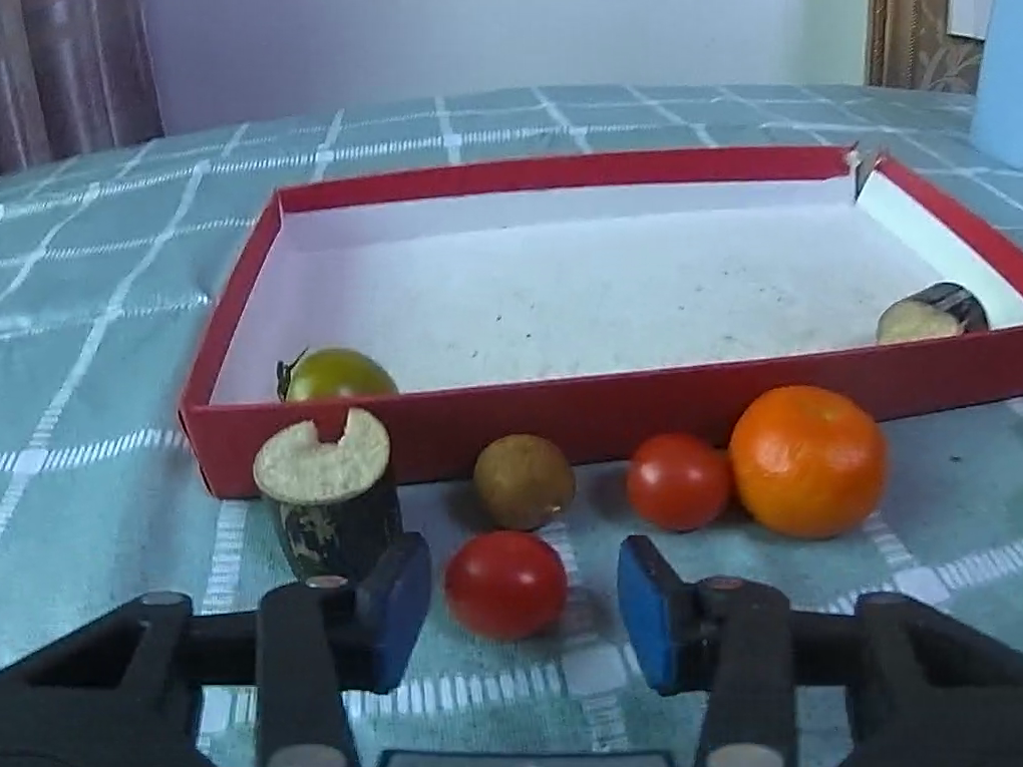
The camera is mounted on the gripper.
[request] To keep a tool well away from the orange at (807, 454), on which side of the dark cut cylinder at (334, 495) should it wait, right or left in the image?
[reply] left
[request] Tapping the orange at (807, 454) on its left edge sends it which way, away from the centre or toward the centre of the image?
[reply] away from the centre
[request] If a hand at the photo's centre retreats from the dark cut cylinder at (334, 495), does it go right or left?
[reply] right
